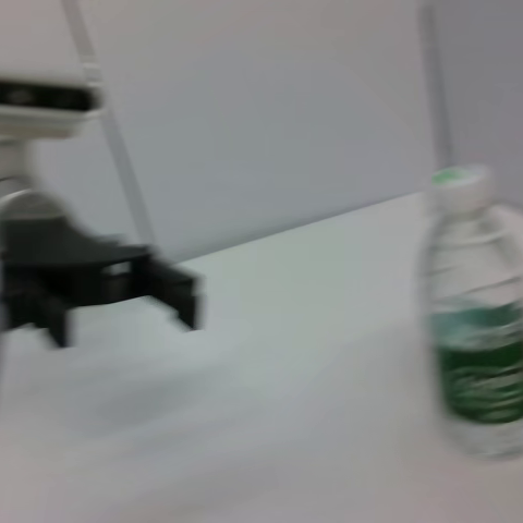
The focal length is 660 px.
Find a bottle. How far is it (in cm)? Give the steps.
Position in the image: (477, 296)
Edge pixels: (466, 167), (493, 457)
Size in pixels = sqrt((493 - 466)**2 + (457 - 167)**2) = 291 px
Physical size ~ 17.8 cm
Distance = focal length * physical size / size in pixels = 660 * 17.8 / 291 = 40.4 cm
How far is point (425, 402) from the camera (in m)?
0.475
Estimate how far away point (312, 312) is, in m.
0.638
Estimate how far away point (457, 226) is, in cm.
37.0
